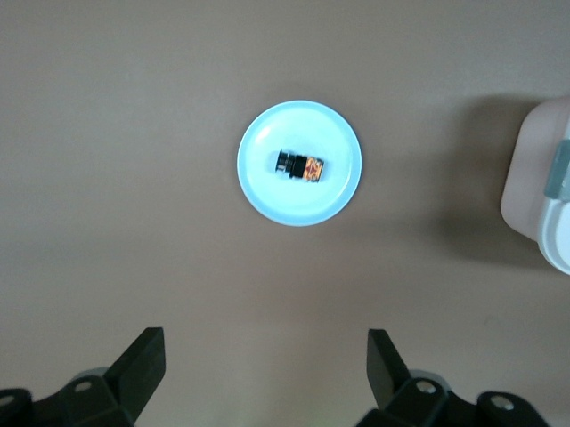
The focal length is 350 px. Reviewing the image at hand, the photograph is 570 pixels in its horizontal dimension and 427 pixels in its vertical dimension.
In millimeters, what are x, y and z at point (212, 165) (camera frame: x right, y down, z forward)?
(-118, -82, 540)

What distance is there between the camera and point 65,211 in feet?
1.857

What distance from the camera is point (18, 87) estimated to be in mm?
525

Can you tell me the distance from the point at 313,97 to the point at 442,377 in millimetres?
529

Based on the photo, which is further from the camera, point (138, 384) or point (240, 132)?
point (240, 132)

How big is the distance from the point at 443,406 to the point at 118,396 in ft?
0.331

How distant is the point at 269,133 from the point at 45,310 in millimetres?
504

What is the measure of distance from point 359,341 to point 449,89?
1.408 ft

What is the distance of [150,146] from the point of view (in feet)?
1.762

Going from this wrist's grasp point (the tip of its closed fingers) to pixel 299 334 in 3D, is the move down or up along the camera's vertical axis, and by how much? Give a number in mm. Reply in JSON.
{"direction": "down", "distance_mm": 141}

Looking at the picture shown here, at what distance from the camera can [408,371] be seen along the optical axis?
11.7 cm

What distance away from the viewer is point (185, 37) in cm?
50.0

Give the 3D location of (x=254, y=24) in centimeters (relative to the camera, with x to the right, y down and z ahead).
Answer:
(-4.8, -27.8, 49.3)

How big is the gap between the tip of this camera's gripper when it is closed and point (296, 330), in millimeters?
455

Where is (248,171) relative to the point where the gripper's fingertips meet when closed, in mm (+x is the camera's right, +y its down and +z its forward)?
(-49, -133, 364)

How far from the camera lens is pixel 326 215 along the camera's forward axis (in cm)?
53.4

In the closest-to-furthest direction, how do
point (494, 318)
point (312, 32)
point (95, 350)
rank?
point (312, 32) → point (494, 318) → point (95, 350)

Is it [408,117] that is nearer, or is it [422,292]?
[408,117]

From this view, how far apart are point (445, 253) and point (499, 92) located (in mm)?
255

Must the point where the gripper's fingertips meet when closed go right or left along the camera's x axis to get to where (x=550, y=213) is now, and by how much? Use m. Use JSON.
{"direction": "right", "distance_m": 0.308}

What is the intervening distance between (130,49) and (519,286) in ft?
2.351

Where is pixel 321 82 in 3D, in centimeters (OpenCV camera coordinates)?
(5.0, -19.9, 50.7)

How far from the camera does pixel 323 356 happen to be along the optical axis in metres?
0.607

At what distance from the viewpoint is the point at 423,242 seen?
554 millimetres

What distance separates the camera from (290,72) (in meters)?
0.506

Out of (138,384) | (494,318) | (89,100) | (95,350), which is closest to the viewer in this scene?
(138,384)

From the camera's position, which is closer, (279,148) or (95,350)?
(279,148)
